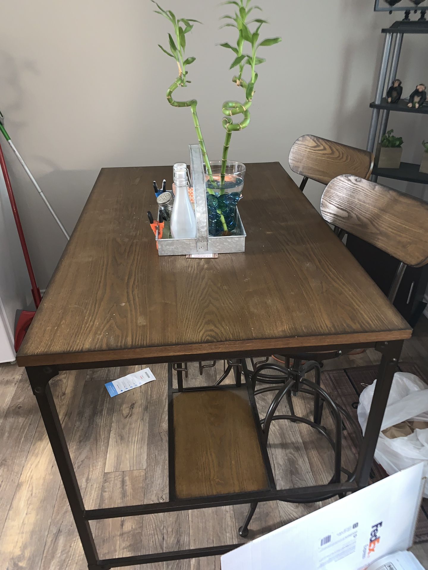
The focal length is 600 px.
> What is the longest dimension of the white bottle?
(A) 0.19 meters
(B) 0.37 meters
A
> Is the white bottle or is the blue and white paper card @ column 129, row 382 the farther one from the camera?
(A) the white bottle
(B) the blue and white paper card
B
